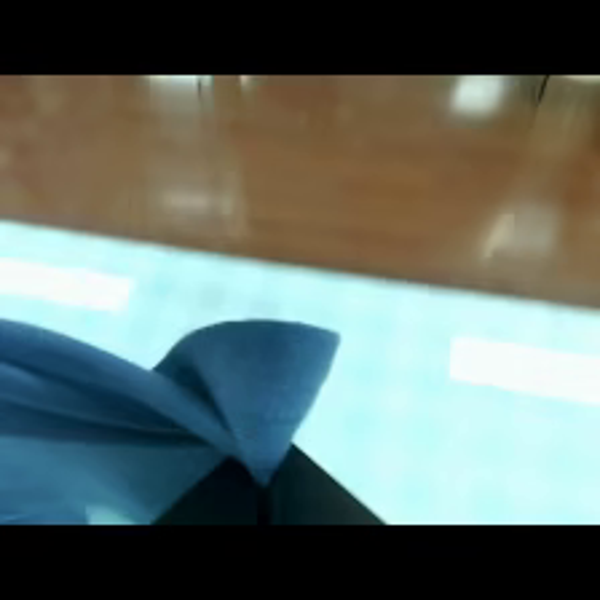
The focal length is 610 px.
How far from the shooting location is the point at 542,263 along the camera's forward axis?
2.694 ft

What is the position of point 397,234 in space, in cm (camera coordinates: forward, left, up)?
(87.1, -19.5, 14.1)

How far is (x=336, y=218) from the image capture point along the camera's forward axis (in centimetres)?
89.6

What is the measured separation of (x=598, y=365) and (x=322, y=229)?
1.295 ft

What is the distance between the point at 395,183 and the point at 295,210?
160mm

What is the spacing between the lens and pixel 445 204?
90.1 cm

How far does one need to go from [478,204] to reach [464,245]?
0.286 ft

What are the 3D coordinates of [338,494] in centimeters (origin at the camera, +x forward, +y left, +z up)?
(14.4, -1.8, -3.8)

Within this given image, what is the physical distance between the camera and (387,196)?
3.012 feet

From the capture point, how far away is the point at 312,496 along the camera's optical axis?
148 mm

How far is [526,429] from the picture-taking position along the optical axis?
654 mm

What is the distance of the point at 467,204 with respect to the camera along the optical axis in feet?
2.95

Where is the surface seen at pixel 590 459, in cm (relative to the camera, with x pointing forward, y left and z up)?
(63.1, -33.8, -12.9)

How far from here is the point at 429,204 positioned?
903mm

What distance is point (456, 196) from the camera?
0.91 m
